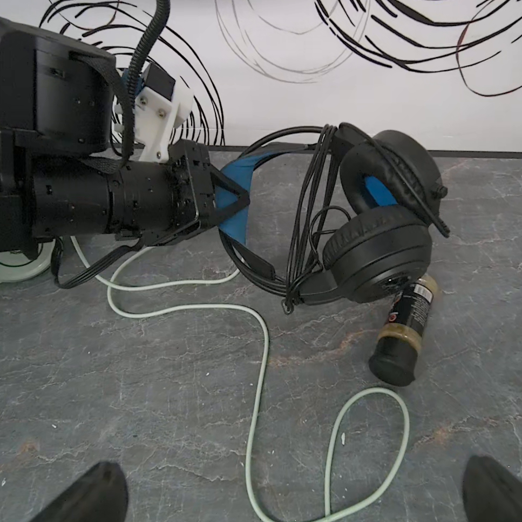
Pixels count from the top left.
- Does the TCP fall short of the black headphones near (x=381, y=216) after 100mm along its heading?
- Yes.
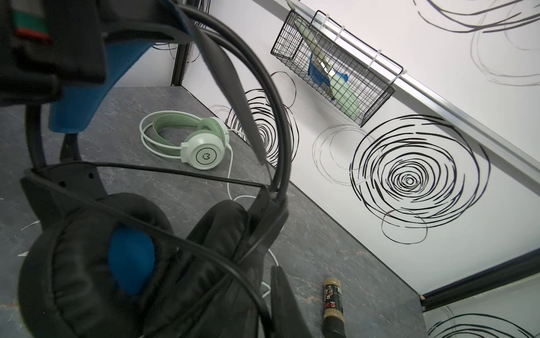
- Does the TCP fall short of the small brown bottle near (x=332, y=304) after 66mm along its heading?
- Yes.
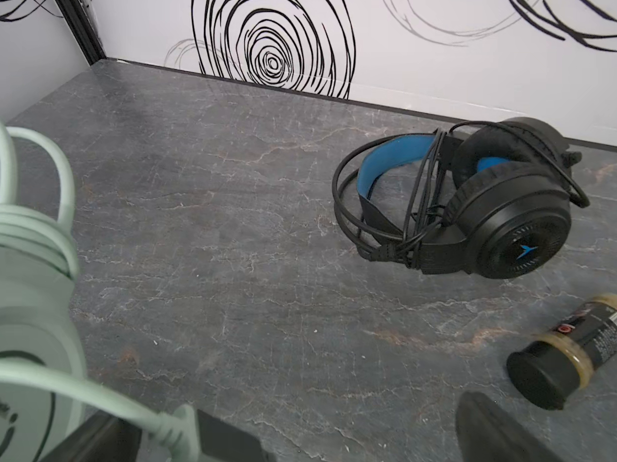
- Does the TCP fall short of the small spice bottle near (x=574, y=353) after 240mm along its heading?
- No.
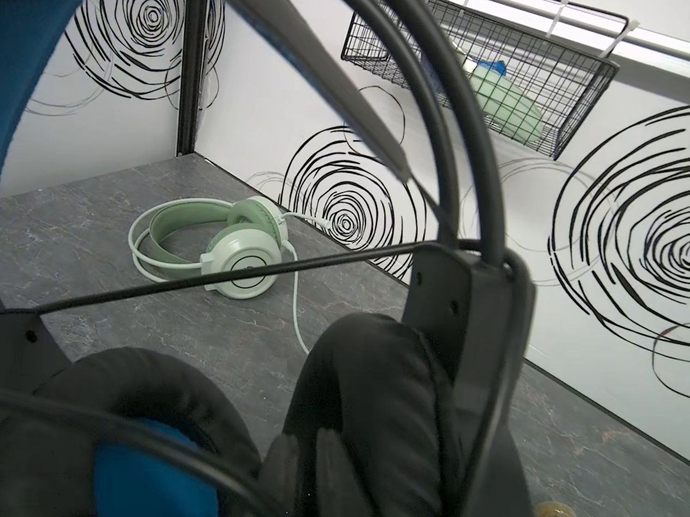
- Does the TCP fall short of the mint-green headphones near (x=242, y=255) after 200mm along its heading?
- Yes.
